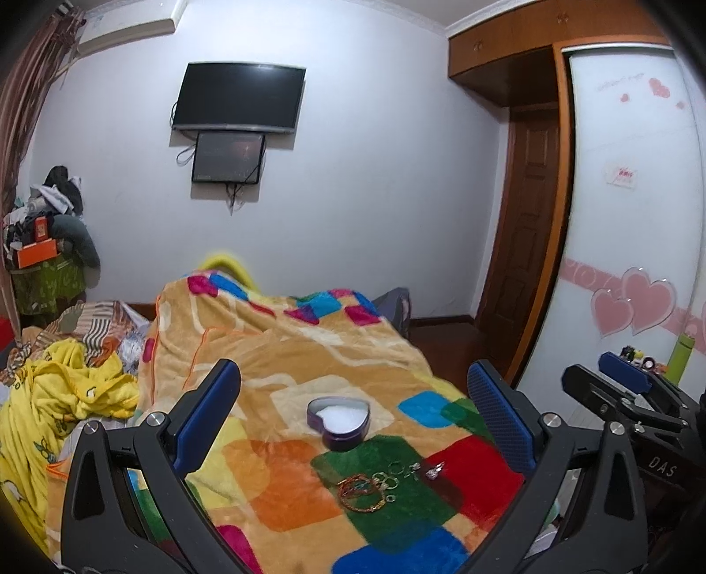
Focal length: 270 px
Question: Which is nearer in depth, point column 358, row 219 or point column 331, row 396? Reply in plain English.
Answer: point column 331, row 396

Question: Checking: how far is point column 417, row 471 from my camera right now? Reply in plain English.
Answer: I'd say 30.1 cm.

Question: Is point column 271, row 310 farther from the camera than point column 525, row 82? (Y/N)
Answer: N

